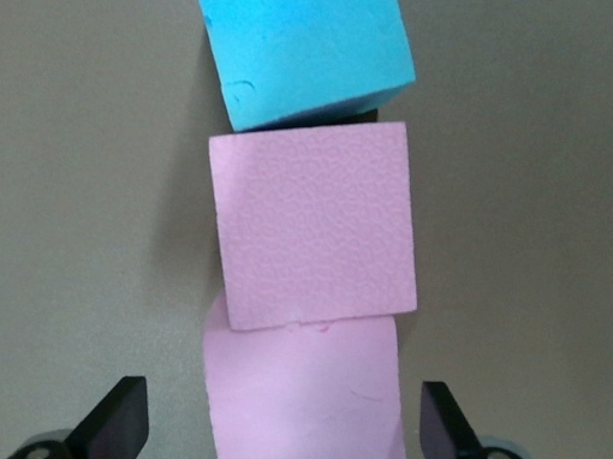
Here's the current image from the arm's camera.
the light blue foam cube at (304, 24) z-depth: 13.9 centimetres
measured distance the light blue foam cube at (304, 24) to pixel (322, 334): 9.6 centimetres
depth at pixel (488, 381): 22.0 centimetres
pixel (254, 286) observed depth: 14.3 centimetres
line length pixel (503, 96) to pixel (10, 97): 20.9 centimetres
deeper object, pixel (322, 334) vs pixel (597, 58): pixel (597, 58)
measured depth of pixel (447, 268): 21.2 centimetres
